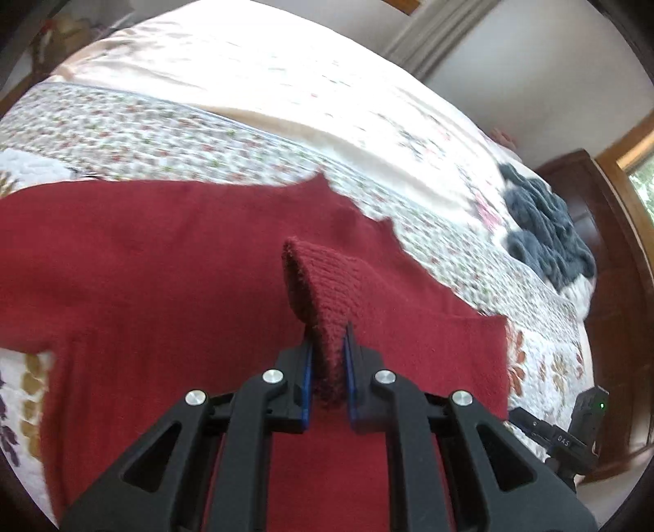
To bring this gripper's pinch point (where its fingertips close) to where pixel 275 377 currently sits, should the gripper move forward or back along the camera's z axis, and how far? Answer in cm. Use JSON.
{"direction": "back", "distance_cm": 5.6}

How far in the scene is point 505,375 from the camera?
302 millimetres

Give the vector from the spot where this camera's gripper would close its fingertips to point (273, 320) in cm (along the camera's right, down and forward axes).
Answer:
(-4.4, 0.7, 6.6)

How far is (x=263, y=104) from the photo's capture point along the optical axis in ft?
1.091

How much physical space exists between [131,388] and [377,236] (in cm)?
29.8

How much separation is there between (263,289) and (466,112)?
174.1cm

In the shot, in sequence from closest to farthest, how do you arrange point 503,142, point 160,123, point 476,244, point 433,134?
point 160,123 < point 476,244 < point 433,134 < point 503,142

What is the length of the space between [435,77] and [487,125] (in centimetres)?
52.4

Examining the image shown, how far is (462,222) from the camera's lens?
437 mm

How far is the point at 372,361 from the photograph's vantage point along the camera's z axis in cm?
8.6

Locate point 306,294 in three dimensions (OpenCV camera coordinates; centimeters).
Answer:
(-1.1, 1.2, 11.9)

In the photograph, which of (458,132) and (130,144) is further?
(458,132)

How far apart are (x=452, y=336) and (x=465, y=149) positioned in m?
0.683

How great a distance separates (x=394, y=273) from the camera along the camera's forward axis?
0.964 feet

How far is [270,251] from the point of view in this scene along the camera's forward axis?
224 mm

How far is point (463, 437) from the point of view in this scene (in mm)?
47

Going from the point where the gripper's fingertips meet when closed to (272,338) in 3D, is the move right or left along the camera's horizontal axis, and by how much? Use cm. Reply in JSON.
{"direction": "left", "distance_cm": 4.4}

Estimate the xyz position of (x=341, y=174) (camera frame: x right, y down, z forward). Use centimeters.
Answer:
(1.7, -13.1, 33.3)

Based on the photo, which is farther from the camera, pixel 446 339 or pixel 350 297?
pixel 446 339

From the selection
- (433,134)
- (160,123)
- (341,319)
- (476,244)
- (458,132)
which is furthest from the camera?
(458,132)

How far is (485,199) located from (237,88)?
63.2cm

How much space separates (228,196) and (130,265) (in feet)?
0.382

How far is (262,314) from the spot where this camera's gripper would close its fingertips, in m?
0.083

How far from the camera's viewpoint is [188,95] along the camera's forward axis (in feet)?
0.887

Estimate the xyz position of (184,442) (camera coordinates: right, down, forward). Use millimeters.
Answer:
(-37, 45, 45)

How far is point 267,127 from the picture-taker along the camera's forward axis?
30.9cm
